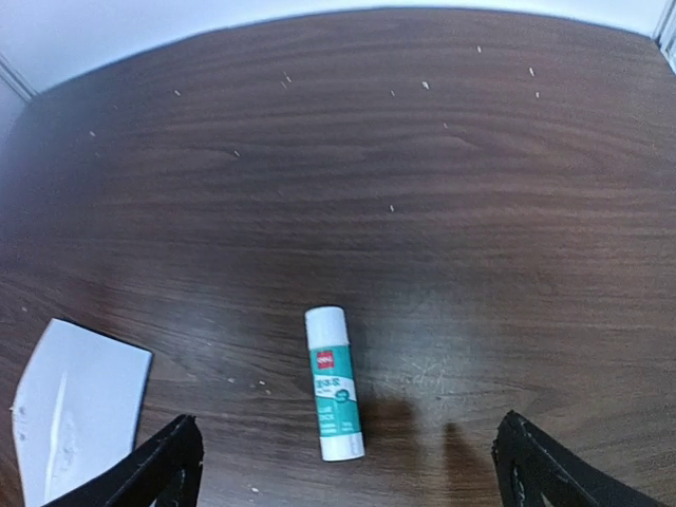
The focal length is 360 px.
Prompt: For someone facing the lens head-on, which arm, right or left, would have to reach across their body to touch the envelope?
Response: left

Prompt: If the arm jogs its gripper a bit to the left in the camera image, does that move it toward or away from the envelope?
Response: toward

